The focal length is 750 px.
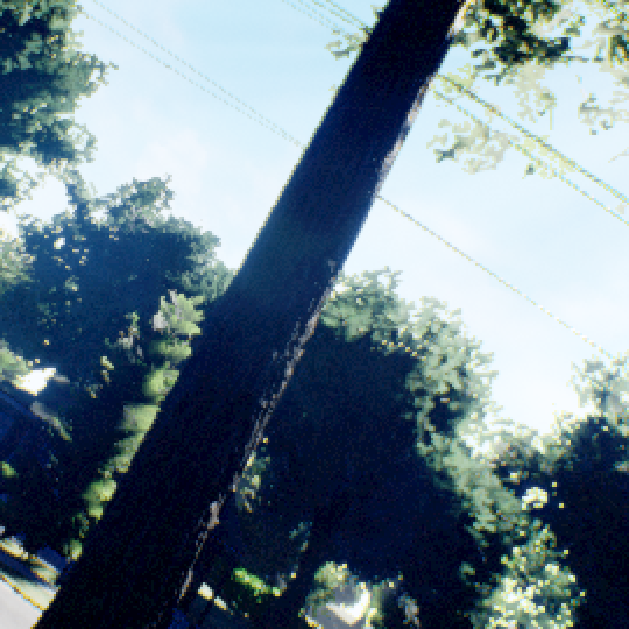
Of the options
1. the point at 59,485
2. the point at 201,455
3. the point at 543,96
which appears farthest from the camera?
the point at 59,485

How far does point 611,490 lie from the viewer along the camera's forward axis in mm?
64844

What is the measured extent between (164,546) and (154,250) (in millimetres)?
54944

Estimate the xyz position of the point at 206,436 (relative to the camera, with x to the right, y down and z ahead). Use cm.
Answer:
(-57, 61, 380)

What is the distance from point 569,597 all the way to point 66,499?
7454 cm

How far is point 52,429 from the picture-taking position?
2117cm

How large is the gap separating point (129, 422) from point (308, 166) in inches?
752

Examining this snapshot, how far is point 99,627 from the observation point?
3.47 m

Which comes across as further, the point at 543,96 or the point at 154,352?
the point at 154,352

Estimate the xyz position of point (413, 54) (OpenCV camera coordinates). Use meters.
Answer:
(0.58, -1.61, 4.66)

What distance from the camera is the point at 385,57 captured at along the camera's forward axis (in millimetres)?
4642

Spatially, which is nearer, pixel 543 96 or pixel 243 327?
pixel 243 327

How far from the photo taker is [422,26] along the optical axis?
15.5 ft

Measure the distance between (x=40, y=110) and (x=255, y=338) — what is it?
172 feet

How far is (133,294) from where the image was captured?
5793 cm

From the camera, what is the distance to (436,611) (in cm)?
7005

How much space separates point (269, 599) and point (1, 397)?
2376 cm

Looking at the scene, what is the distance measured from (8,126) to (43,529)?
3714 cm

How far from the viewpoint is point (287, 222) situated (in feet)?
14.0

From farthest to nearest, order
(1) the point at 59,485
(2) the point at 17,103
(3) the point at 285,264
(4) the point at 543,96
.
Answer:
(2) the point at 17,103, (1) the point at 59,485, (4) the point at 543,96, (3) the point at 285,264

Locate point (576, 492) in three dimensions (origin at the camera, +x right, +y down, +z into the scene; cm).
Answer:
(1857, 1280, 6173)

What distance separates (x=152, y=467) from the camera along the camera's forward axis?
377cm

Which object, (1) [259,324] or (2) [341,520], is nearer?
(1) [259,324]
